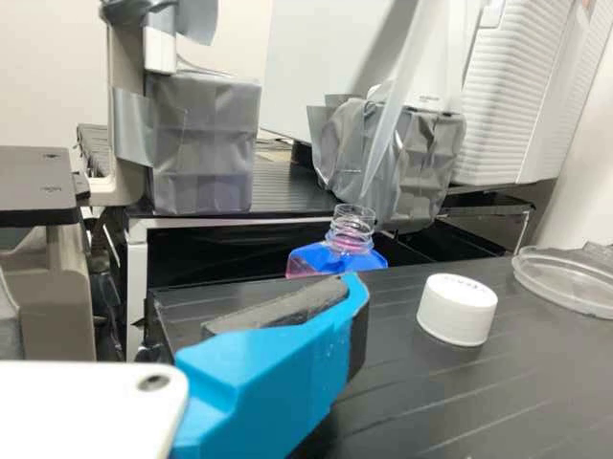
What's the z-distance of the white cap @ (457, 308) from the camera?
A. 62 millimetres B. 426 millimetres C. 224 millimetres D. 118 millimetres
C
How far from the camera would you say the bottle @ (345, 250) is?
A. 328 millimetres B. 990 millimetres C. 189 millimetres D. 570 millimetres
A
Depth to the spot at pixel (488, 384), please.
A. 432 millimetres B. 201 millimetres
B
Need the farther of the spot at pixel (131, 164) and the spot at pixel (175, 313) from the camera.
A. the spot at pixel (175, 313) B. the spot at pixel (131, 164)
B
